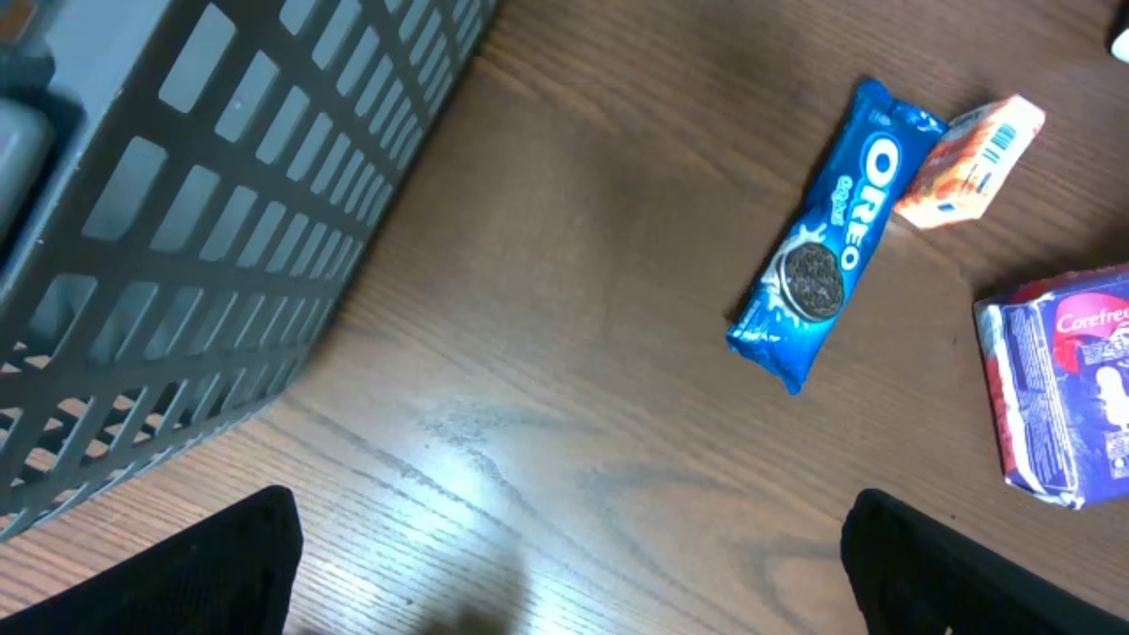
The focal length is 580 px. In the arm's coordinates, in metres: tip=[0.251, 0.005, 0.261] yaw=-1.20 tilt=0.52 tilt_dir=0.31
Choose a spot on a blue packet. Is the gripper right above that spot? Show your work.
Blue packet: pixel (891, 133)
Spot straight below the gripper: (551, 399)
Gap right in the picture ≈ 0.210 m
Gap up in the picture ≈ 0.168 m
Picture right, in the arm's axes = (cos(yaw), sin(yaw)) = (cos(-1.20), sin(-1.20)) = (0.362, -0.932)
Picture up, in the arm's axes = (-sin(yaw), cos(yaw)) = (0.932, 0.362)
Move = gap right × picture right + gap up × picture up = 0.210 × (0.362, -0.932) + 0.168 × (0.932, 0.362) = (0.233, -0.135) m
Goal = tip + move = (0.251, 0.005) + (0.233, -0.135) = (0.484, -0.130) m
Length of the move = √(0.233² + (-0.135)²) = 0.269 m
Lined up (within 0.02 m)? 0.269 ≥ 0.02, so no
